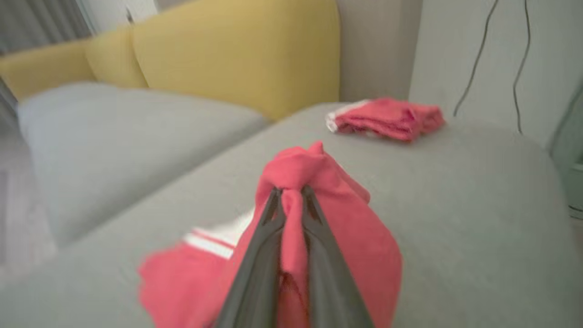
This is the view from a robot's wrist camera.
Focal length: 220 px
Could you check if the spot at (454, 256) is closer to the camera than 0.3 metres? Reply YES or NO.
YES
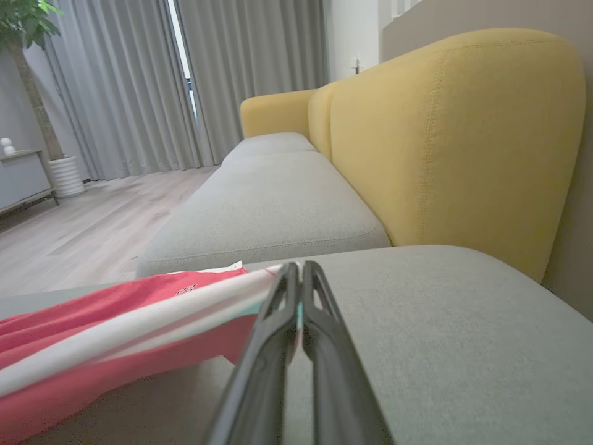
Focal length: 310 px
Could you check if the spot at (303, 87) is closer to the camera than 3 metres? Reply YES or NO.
NO
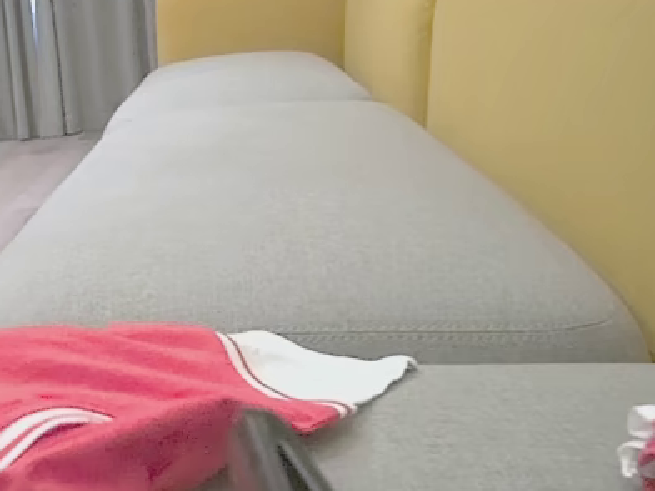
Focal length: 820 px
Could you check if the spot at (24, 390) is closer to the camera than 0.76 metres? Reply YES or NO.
YES
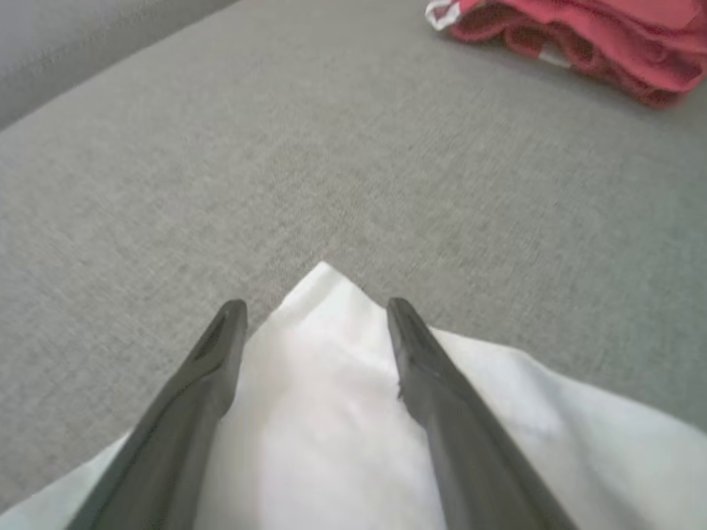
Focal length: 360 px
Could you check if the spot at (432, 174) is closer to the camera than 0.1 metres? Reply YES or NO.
NO
